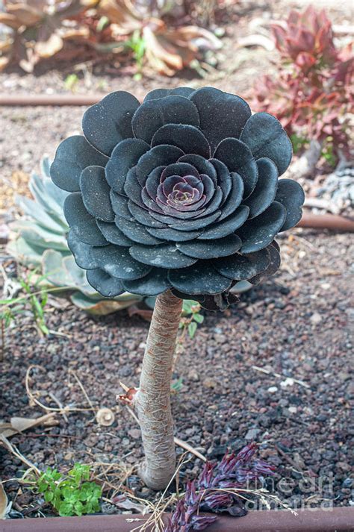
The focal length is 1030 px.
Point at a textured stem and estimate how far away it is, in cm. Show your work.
Pixel: (158, 393)
Endpoints: (154, 489), (164, 292)
Span in the image = sqrt((164 - 154)**2 + (489 - 292)**2) = 197 px
Actual span ~ 15.9 cm
Distance from the camera = focal length * actual span / span in the image = 1030 * 15.9 / 197 = 83.1 cm
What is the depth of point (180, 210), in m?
0.718
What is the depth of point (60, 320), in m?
1.135
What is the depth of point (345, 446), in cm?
95.1
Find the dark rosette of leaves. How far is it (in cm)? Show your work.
Pixel: (176, 192)
Endpoints: (53, 179), (302, 195)
Span in the image = sqrt((302 - 53)**2 + (195 - 179)**2) = 250 px
Actual span ~ 17.6 cm
Distance from the camera = focal length * actual span / span in the image = 1030 * 17.6 / 250 = 72.5 cm
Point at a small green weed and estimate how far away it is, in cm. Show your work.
Pixel: (69, 491)
Endpoints: (33, 480), (98, 499)
Span in the image = sqrt((98 - 33)**2 + (499 - 480)**2) = 68 px
Actual span ~ 5.7 cm
Distance from the camera = focal length * actual span / span in the image = 1030 * 5.7 / 68 = 86.3 cm
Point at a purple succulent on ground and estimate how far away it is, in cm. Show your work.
Pixel: (213, 489)
Endpoints: (165, 531), (256, 449)
Span in the image = sqrt((256 - 165)**2 + (531 - 449)**2) = 122 px
Actual span ~ 9.8 cm
Distance from the camera = focal length * actual span / span in the image = 1030 * 9.8 / 122 = 82.7 cm
